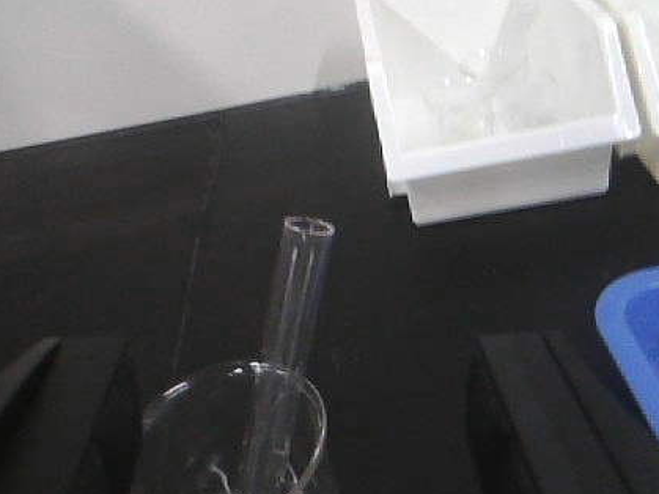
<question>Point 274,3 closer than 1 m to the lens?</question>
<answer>Yes.</answer>
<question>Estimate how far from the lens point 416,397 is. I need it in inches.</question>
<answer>16.3 in.</answer>
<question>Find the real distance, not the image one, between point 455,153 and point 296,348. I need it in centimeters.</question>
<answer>23.0 cm.</answer>
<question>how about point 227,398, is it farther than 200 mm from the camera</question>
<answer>Yes.</answer>
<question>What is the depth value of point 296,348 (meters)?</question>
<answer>0.292 m.</answer>
